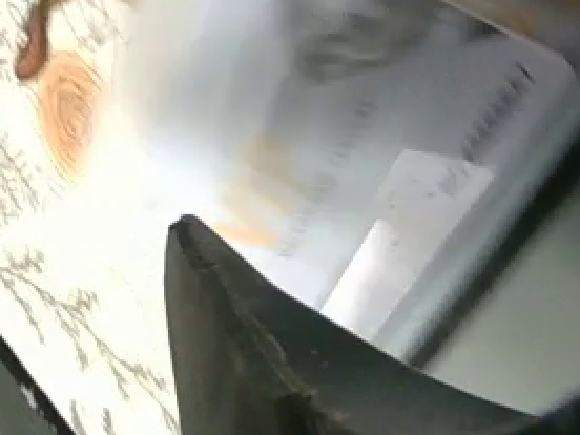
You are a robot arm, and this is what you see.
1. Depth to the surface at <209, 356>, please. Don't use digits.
four inches
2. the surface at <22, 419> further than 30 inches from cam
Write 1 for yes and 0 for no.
0
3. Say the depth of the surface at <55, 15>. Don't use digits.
nine inches
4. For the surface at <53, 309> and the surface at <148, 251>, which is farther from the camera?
the surface at <53, 309>
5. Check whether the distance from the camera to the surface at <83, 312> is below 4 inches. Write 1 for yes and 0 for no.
0
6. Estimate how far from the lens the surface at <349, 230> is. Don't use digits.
six inches
